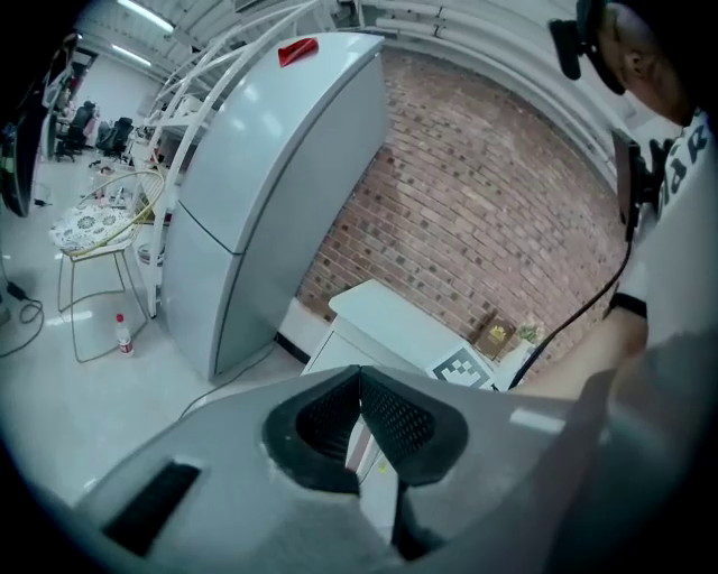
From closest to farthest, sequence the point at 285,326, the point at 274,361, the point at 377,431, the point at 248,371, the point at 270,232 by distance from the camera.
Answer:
the point at 377,431 → the point at 270,232 → the point at 248,371 → the point at 274,361 → the point at 285,326

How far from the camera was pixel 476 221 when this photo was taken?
786 millimetres

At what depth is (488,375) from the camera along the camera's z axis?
15.3 centimetres

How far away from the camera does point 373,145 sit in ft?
2.32

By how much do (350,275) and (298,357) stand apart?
2.170 feet

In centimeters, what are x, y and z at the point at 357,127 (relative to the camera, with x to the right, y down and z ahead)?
(-0.4, -60.8, 51.9)

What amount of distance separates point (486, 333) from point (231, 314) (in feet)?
3.97

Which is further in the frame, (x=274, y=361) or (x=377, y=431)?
(x=274, y=361)

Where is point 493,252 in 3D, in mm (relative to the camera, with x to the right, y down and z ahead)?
(745, -170, 786)

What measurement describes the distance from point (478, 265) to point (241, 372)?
1411mm

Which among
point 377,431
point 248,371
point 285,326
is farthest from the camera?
point 285,326

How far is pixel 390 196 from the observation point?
0.87 metres

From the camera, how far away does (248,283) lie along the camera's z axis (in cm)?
55.4

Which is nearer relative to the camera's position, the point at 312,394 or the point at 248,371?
the point at 312,394

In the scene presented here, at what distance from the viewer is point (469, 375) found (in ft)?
0.53

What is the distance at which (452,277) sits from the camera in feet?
2.80

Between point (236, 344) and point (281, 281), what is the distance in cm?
37.4

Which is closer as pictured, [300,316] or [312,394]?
[312,394]

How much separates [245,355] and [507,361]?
141.7 centimetres

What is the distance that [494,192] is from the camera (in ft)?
2.42

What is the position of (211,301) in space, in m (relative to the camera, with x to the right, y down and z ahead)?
(-0.488, 0.059, 0.458)

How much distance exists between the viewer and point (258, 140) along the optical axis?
349mm

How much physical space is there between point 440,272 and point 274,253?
0.81 m
